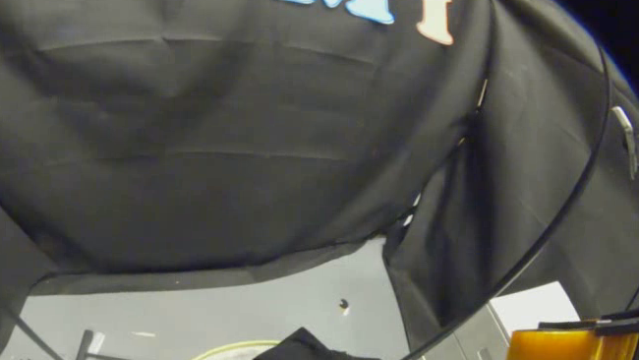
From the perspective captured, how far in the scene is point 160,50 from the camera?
1.876 feet

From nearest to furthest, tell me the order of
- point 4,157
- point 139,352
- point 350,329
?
point 4,157
point 139,352
point 350,329

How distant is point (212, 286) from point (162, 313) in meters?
0.219

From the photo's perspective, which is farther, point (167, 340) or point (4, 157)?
point (167, 340)

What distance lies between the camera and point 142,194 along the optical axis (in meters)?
0.739

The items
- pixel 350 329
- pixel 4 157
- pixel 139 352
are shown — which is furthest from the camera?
pixel 350 329

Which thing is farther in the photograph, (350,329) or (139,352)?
(350,329)

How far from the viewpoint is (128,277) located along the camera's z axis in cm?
88.4

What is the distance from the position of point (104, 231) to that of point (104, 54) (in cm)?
58.7

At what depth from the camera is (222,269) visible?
3.423 ft

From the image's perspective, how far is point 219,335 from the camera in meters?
0.877

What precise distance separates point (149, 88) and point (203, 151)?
0.228 metres

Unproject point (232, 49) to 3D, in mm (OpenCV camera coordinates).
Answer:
(-159, -335, 628)

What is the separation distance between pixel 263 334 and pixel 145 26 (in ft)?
3.582

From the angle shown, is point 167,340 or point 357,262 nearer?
point 167,340

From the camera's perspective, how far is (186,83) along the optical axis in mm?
633

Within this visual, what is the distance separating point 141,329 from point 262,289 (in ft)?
1.607

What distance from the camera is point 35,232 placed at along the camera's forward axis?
0.633 m

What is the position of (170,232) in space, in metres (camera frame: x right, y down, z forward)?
(-0.442, 0.172, 0.845)

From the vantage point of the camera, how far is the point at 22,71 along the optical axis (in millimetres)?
440

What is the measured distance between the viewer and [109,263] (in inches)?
32.42

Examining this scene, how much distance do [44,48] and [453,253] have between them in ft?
5.140

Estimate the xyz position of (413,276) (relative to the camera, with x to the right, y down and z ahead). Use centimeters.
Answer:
(47.6, 48.0, 140.5)
